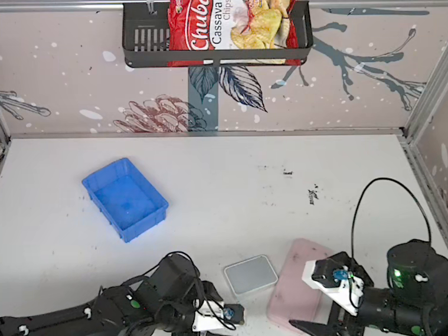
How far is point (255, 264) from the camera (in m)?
0.95
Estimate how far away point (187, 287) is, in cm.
67.8
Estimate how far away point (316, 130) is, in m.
1.28
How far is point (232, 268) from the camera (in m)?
0.95
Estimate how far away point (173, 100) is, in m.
1.20
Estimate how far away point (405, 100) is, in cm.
120.3
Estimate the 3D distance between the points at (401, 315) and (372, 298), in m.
0.04
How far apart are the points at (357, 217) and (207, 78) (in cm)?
68.2
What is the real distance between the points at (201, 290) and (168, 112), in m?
0.61
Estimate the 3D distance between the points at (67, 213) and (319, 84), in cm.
74.5
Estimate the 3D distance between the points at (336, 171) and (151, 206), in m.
0.50
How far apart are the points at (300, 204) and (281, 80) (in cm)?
33.9
